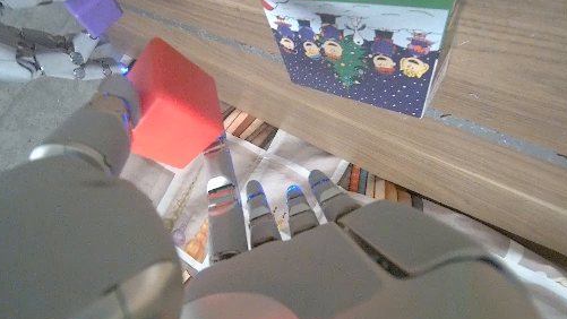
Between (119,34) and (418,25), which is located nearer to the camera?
(418,25)

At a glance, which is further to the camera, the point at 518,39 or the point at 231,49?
the point at 231,49

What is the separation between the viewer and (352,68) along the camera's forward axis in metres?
0.256

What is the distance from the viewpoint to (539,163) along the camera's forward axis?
314 millimetres

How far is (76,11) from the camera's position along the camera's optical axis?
0.765ft

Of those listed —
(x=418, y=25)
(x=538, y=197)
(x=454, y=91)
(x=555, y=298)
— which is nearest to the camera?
(x=418, y=25)

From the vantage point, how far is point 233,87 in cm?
59.3

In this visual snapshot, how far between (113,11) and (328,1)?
8.38 inches

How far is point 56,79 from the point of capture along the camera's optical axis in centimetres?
73.7

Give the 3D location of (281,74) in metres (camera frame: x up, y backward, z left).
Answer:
(0.129, -0.437, 0.007)

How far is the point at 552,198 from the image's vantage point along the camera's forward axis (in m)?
0.351

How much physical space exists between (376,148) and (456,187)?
0.135 meters

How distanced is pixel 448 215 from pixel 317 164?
0.888 ft

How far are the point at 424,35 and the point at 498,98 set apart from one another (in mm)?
138

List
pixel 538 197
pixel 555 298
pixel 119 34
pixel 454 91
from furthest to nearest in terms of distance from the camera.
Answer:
pixel 119 34 > pixel 555 298 > pixel 538 197 > pixel 454 91

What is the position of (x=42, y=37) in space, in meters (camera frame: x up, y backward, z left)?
(0.132, -0.281, 0.284)

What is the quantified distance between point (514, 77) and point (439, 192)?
0.925ft

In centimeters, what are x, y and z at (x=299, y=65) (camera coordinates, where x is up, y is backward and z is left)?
(9.5, -29.4, -1.6)

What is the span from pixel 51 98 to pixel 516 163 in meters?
1.095

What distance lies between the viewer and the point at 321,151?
629mm

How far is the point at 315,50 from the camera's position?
263 millimetres

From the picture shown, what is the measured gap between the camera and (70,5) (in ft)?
0.757
